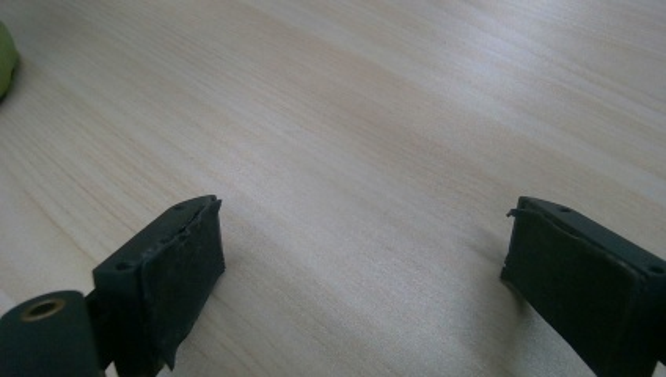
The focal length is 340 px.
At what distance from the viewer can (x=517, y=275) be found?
0.090 metres

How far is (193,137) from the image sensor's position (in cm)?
12.5

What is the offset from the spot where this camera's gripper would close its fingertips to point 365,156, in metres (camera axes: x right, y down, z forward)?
(0.003, -0.018, 0.009)

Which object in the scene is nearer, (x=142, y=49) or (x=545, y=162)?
(x=545, y=162)

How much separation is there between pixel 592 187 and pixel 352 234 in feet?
0.275

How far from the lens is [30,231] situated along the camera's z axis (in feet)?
0.350

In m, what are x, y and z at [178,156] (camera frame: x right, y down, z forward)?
(-0.055, -0.011, 0.121)

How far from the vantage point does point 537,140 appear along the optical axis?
124mm

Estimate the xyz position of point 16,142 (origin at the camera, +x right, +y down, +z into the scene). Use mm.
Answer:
(-114, -17, 123)

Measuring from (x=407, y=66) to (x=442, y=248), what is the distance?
0.258 feet

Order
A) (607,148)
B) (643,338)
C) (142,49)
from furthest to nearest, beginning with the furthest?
(142,49), (607,148), (643,338)

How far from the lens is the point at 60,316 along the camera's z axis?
51 millimetres

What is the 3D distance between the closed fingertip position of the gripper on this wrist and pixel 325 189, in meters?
0.013

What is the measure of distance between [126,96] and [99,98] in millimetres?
10

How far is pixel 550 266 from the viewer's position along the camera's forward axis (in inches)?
2.78

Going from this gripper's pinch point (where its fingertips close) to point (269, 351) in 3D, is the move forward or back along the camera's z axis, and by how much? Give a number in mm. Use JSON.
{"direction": "back", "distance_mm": 21}

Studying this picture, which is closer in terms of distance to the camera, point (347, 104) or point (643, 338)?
point (643, 338)

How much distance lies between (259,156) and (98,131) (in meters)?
0.062

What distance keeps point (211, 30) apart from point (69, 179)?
8.5 centimetres

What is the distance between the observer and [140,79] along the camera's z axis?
0.138m

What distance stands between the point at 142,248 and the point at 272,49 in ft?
0.366

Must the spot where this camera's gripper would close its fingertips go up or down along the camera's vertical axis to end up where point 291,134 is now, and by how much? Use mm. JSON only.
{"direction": "up", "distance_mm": 26}

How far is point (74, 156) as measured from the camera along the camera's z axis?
0.394ft

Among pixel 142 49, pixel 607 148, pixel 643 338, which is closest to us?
pixel 643 338

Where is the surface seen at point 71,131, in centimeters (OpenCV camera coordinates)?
(-9.7, -2.1, 12.6)

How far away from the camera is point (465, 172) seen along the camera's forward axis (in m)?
0.118
